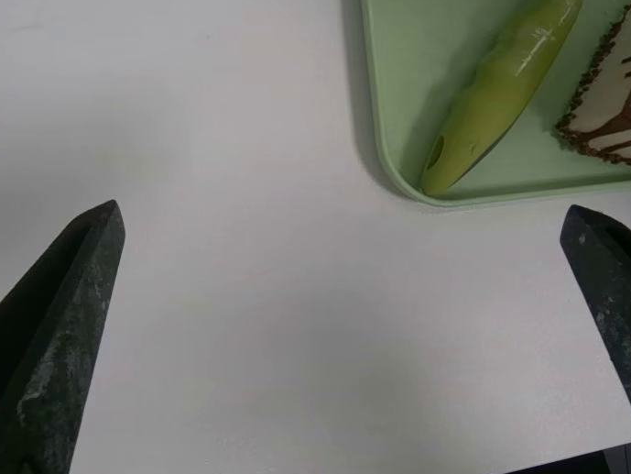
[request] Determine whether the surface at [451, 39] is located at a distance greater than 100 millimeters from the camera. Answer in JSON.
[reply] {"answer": true}
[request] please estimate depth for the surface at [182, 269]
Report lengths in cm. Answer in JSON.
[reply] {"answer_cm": 26}
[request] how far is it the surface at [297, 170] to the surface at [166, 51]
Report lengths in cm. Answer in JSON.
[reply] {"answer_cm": 8}
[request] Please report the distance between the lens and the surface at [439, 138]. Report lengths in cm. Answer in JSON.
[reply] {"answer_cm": 28}
